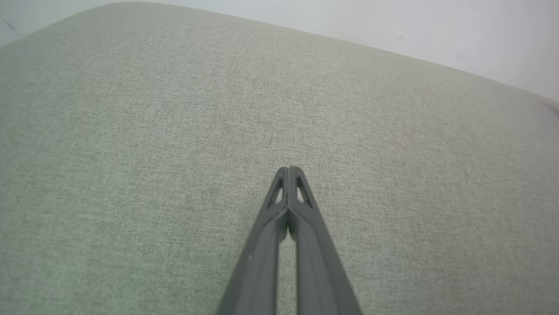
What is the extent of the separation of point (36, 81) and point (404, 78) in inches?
14.93

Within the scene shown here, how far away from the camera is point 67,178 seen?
133 mm

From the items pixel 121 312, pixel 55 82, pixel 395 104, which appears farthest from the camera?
pixel 395 104

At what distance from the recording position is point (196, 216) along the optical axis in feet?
0.444

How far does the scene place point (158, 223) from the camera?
5.12 inches

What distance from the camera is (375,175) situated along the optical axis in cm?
17.0

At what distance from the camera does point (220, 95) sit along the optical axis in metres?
0.195

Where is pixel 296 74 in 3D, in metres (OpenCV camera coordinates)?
(0.018, -0.088, 0.238)

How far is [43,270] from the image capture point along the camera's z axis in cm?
10.9

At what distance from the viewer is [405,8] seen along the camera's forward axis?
1.600 feet

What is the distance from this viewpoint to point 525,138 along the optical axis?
248mm

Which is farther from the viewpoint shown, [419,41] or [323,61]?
[419,41]

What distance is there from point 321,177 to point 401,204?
0.060m

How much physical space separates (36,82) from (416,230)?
316mm

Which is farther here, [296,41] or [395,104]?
[296,41]

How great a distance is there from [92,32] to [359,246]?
1.132 feet

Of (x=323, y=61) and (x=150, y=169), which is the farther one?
(x=323, y=61)

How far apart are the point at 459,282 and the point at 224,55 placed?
0.275m

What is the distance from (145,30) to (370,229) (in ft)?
1.030

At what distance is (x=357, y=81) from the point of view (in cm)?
25.1

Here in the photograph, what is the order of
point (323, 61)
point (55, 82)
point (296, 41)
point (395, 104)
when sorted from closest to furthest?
point (55, 82), point (395, 104), point (323, 61), point (296, 41)

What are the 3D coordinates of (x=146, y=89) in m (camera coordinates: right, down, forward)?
(-0.110, -0.056, 0.185)

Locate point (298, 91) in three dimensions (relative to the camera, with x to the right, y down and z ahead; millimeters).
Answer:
(18, -63, 217)
